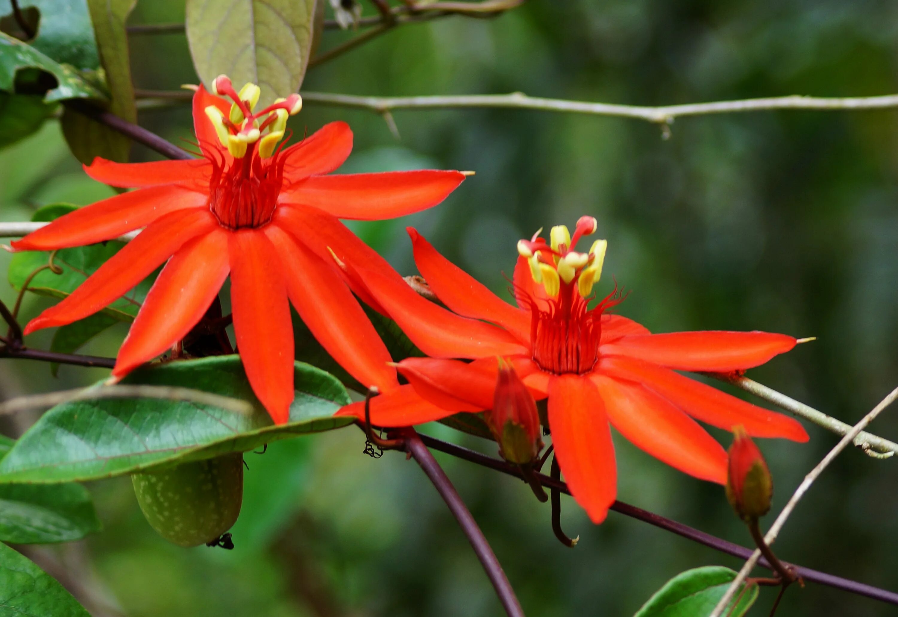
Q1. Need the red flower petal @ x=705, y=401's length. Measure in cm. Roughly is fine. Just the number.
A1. 5

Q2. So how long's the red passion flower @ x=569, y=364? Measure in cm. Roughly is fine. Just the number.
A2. 12

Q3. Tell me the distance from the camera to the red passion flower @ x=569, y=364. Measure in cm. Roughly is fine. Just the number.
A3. 32

